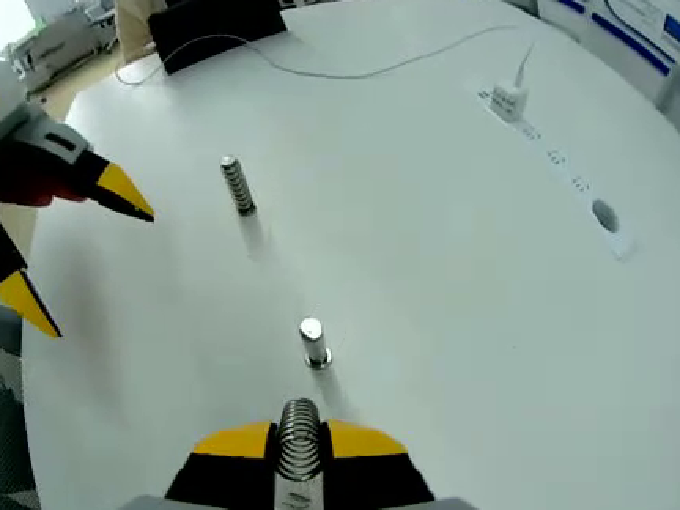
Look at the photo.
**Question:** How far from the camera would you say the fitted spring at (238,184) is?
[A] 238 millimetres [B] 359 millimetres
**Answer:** [A]

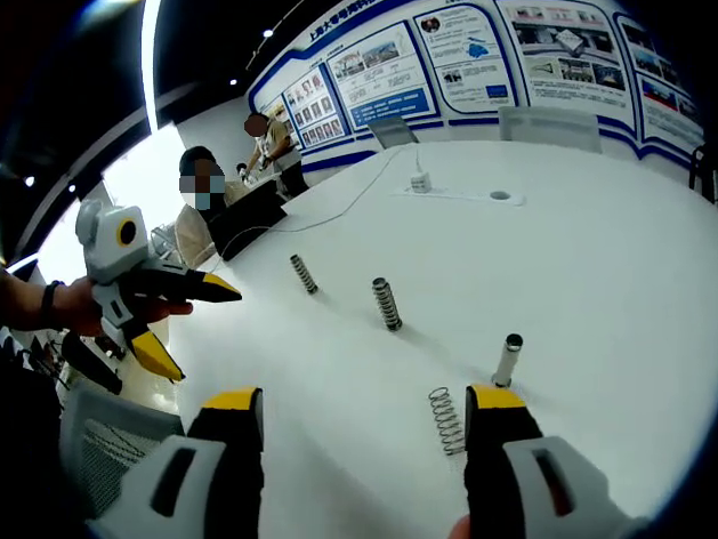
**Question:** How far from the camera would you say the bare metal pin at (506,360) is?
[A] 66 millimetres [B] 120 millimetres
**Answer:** [B]

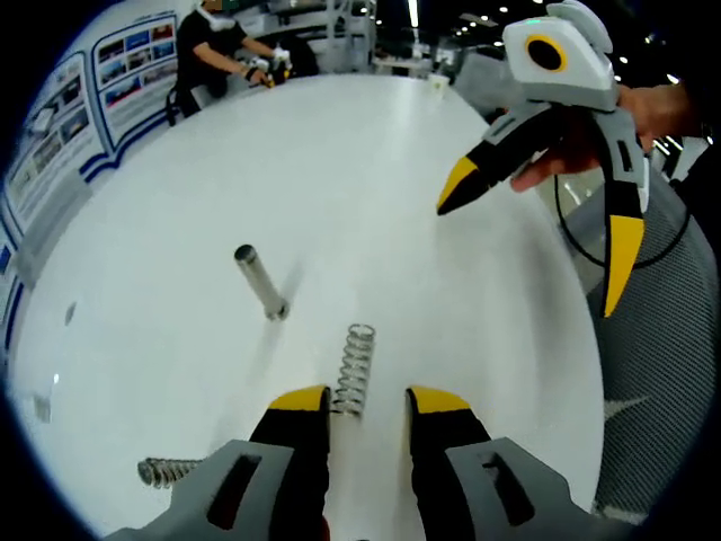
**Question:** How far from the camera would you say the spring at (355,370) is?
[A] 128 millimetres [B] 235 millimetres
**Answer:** [A]

